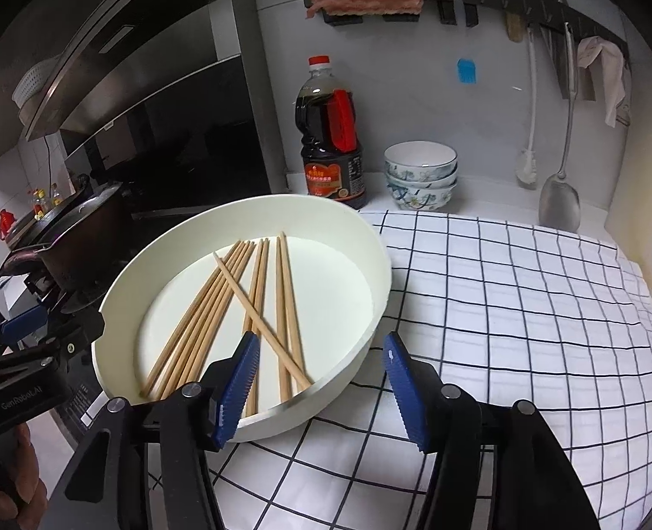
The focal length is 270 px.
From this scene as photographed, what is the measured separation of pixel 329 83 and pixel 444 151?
204 millimetres

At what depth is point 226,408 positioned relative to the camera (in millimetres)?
70

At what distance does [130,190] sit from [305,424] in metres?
0.75

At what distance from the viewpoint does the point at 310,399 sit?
0.428 ft

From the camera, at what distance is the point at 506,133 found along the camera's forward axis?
351 millimetres

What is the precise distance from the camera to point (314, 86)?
33.7 cm

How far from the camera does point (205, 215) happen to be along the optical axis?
326 mm

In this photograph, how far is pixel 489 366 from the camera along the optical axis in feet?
0.65

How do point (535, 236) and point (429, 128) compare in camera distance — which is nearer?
point (535, 236)

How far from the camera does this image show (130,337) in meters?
0.23

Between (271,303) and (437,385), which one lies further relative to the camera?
(271,303)

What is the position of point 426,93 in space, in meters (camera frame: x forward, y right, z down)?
(0.365, 0.171, -0.293)

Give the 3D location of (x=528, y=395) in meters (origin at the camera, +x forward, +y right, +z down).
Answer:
(0.164, 0.180, 0.111)

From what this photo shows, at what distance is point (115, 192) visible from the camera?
11.72 inches

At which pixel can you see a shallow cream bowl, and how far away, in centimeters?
(276, 202), 33.0 centimeters

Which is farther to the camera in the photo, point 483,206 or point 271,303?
point 483,206

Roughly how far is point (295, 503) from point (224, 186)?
527 mm

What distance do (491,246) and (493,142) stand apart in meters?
0.21

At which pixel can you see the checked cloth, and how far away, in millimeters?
(516, 307), 241 millimeters
